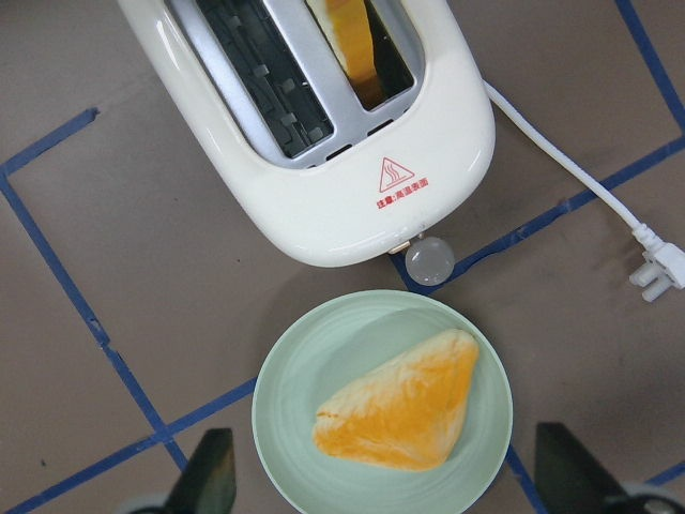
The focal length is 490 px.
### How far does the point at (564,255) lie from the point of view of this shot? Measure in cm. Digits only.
38.3

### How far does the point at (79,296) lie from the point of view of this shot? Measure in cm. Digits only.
39.2

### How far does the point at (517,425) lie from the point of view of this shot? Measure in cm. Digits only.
39.8

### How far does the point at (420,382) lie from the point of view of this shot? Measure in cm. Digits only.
35.1

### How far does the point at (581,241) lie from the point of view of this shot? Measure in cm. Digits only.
38.2

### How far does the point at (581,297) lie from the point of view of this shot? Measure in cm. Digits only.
38.6

